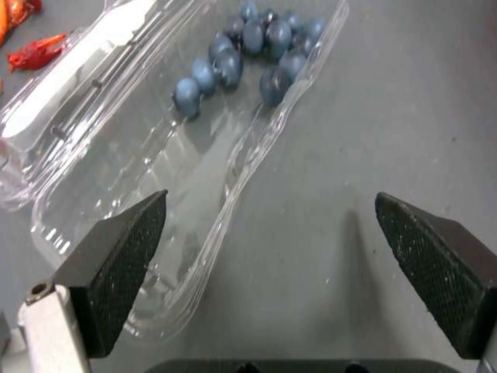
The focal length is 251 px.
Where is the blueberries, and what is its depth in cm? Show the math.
Location: (248, 46)
Endpoints: (241, 37), (263, 37)
Size in pixels = 263 − 241 = 22 px
True size ≈ 1.6 cm
Distance = focal length × true size ÷ size in pixels = 251 × 1.6 ÷ 22 = 18.3 cm
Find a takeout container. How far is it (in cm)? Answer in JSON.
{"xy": [171, 156], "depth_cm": 16.8}
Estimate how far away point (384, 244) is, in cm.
13.0
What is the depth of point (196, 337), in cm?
11.9
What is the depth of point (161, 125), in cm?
18.0
